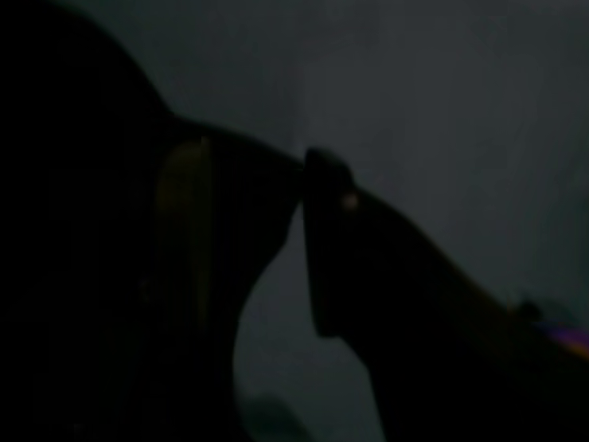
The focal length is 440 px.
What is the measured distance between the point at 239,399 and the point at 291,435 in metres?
0.027

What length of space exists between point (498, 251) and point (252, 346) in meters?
0.128

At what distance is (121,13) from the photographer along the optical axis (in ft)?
0.508

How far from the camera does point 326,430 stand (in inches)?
7.29

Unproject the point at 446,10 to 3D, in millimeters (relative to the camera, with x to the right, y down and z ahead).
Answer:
(72, -101, 211)

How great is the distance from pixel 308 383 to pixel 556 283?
13.9 cm

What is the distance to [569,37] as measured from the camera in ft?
0.787

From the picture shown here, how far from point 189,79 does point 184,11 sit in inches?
1.07

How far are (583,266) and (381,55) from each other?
0.152 metres

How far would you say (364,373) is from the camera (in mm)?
192

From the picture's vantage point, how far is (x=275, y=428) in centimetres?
17.7

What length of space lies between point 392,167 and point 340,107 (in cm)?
3.6

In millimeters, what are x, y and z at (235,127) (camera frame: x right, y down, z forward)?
(-24, -37, 171)

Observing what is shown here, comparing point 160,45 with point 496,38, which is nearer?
point 160,45

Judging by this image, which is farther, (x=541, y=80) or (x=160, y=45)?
(x=541, y=80)

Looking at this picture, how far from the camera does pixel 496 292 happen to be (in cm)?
21.9

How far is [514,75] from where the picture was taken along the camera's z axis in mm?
225

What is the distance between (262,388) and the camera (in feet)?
0.573

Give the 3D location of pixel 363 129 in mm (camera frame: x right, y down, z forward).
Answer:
(29, -40, 193)

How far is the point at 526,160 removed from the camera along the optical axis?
0.227 m

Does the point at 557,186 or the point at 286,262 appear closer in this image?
the point at 286,262
